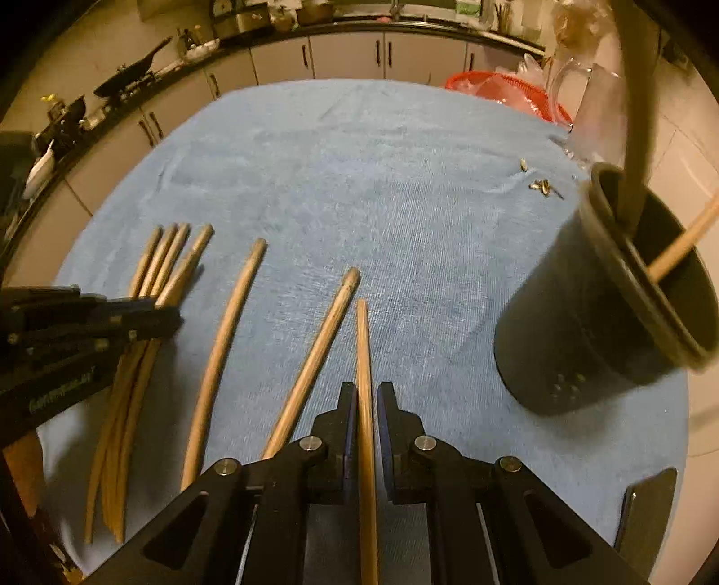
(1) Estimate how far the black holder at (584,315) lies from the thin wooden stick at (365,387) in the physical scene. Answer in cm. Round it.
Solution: Approx. 9 cm.
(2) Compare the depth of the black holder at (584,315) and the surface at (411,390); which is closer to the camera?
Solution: The black holder at (584,315).
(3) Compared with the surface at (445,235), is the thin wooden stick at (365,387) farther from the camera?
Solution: No.
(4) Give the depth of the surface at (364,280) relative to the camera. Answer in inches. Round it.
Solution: Approx. 6 in.
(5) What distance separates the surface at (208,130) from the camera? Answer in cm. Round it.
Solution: Approx. 27 cm.
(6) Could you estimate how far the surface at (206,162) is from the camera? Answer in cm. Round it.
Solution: Approx. 22 cm.
